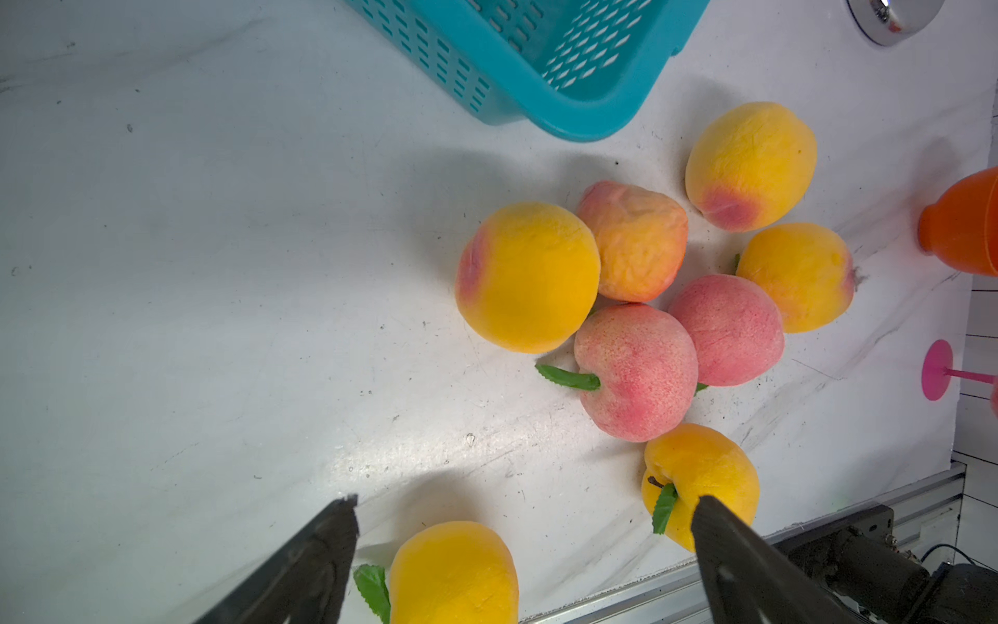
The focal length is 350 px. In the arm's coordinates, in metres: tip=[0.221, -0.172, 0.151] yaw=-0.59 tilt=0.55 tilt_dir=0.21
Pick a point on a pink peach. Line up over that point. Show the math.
Pink peach: at (725, 310)
Where the gripper would land: (431, 380)
Offset right in the image ≈ 0.184 m
Offset up in the image ≈ 0.039 m
Image right, in the arm's axes = (cos(yaw), sin(yaw)) = (cos(-0.59), sin(-0.59)) = (0.831, -0.556)
Image up, in the arm's axes = (-sin(yaw), cos(yaw)) = (0.556, 0.831)
Move = offset right × image right + offset up × image up = 0.184 × (0.831, -0.556) + 0.039 × (0.556, 0.831) = (0.175, -0.070) m
New position = tip + move = (0.221, -0.172) + (0.175, -0.070) = (0.396, -0.242) m
Length of the move = √(0.175² + (-0.070)²) = 0.188 m
Lined up already (within 0.02 m)? 0.188 ≥ 0.02, so no
